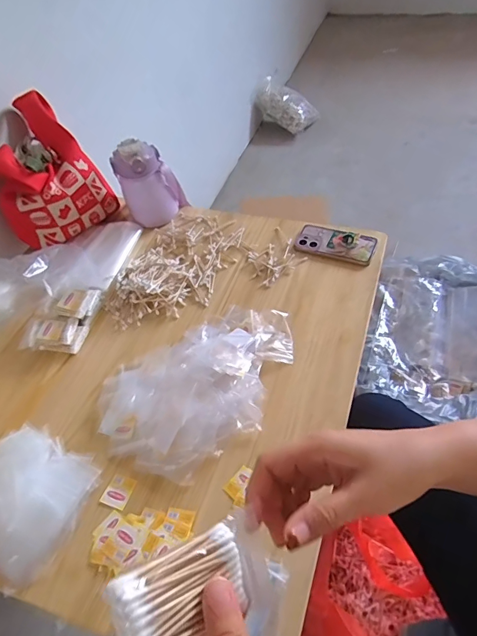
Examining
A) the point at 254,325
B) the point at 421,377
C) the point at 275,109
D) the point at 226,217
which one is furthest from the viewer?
the point at 275,109

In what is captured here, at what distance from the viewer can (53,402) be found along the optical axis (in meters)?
0.75

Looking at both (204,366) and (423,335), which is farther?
(423,335)

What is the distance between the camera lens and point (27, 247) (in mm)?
948

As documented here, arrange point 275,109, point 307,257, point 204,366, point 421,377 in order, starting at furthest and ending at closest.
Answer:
point 275,109
point 421,377
point 307,257
point 204,366

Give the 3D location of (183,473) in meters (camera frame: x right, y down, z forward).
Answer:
(-0.075, 0.222, 0.616)

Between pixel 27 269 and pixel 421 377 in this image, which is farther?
pixel 421 377

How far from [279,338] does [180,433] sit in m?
0.22

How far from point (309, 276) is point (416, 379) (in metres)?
0.49

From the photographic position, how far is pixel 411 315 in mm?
1168

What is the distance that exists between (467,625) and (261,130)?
2178mm

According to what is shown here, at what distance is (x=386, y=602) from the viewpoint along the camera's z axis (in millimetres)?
773

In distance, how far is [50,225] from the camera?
36.55 inches

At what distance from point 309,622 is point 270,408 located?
44.8cm

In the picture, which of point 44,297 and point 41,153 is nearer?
point 44,297

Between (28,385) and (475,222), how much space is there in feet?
5.13

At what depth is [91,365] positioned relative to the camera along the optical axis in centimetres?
77.7

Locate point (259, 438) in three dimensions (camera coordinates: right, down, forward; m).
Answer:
(0.033, 0.177, 0.625)

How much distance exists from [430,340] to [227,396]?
2.469 ft

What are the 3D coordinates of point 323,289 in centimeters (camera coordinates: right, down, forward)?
(16.5, -5.4, 79.0)

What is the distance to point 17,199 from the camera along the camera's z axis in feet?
2.92

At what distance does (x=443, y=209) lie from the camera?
1598 millimetres

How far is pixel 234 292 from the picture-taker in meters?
0.81
